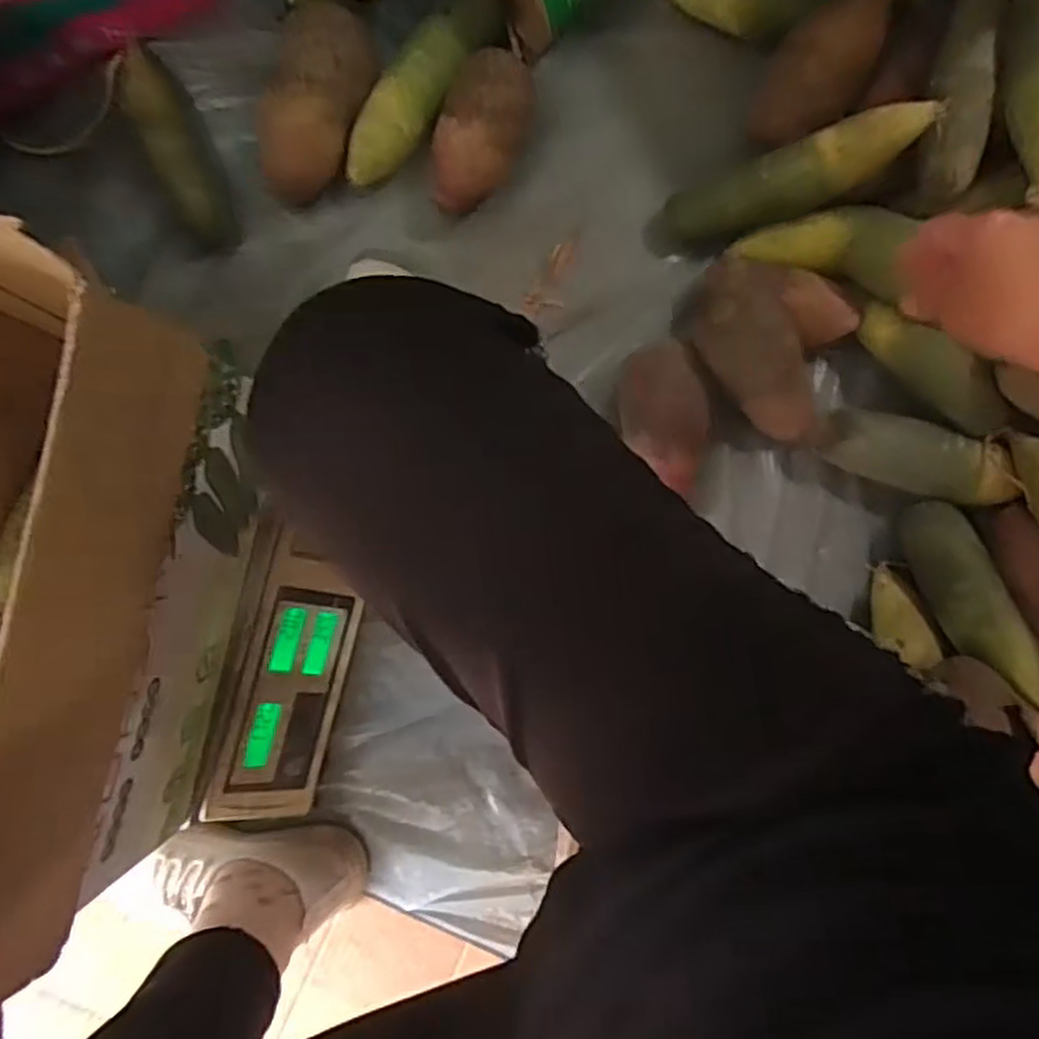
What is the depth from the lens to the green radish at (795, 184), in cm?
62.8
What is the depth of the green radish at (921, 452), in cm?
62.7
